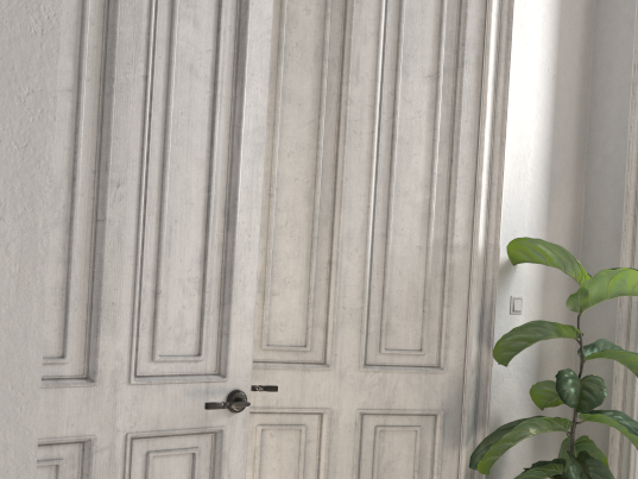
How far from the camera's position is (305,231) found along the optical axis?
4164 mm

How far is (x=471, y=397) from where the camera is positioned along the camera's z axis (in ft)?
14.2

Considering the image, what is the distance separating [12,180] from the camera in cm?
308

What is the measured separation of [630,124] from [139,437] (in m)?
2.54

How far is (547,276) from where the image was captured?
4.64m

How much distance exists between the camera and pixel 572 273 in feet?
14.0

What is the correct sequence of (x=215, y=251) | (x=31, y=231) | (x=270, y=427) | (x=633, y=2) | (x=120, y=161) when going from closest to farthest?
(x=31, y=231) → (x=120, y=161) → (x=215, y=251) → (x=270, y=427) → (x=633, y=2)

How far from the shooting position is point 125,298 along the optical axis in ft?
10.9

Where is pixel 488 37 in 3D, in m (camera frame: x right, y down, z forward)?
(0.70, -0.83, 4.35)

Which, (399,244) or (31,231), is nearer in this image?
(31,231)

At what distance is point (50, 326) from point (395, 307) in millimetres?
1548

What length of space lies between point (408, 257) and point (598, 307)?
1007mm

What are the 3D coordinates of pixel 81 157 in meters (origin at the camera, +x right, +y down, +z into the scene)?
(-0.72, -0.25, 3.25)

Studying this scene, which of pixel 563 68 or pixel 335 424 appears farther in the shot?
pixel 563 68

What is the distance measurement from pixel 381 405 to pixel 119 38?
71.3 inches

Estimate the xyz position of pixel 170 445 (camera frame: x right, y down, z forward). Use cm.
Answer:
(-49, 68, 347)

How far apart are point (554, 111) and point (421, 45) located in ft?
2.45

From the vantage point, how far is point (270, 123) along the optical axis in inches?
162

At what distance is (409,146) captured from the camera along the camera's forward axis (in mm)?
4288

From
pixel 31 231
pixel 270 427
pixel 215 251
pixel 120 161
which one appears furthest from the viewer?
pixel 270 427

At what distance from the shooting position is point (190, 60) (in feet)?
11.5

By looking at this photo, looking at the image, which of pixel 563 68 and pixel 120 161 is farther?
pixel 563 68

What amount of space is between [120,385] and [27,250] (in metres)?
0.53
